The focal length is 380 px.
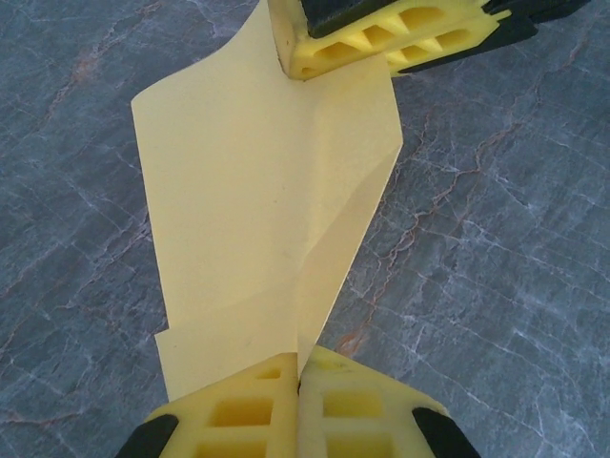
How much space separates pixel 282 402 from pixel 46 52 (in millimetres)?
196

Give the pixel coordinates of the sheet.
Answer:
(257, 191)

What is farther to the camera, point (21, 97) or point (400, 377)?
point (21, 97)

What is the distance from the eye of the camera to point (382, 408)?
63mm

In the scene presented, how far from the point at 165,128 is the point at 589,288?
0.562 feet

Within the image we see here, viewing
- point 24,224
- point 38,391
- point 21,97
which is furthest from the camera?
point 21,97

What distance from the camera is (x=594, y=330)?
0.12 metres

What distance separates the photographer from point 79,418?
0.12 meters

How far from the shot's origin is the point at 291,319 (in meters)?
0.12

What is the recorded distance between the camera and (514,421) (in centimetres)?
11.5

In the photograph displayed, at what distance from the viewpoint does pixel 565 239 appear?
136 mm

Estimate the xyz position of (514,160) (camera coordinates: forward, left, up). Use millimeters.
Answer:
(149, -86, 28)

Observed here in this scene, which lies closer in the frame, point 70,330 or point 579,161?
point 70,330

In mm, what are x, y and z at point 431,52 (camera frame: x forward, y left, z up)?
(102, -36, 49)

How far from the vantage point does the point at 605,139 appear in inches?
6.00

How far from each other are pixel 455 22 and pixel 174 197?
0.11m

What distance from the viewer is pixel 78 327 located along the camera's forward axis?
127 mm

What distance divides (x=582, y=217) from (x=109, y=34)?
0.725ft
